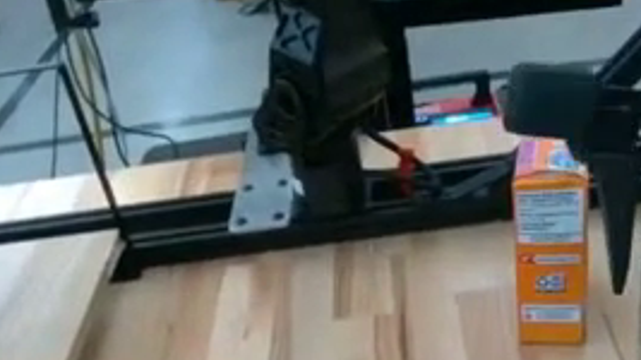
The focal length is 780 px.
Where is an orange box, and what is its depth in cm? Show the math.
Location: (550, 181)
Opposite edges: (517, 240), (584, 240)
Size in pixels = 584 − 517 = 67 px
True size ≈ 3.8 cm
Distance from the camera = focal length × true size ÷ size in pixels = 780 × 3.8 ÷ 67 = 44.2 cm
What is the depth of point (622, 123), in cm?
32.7
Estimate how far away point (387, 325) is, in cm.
54.0
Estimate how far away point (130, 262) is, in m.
0.628
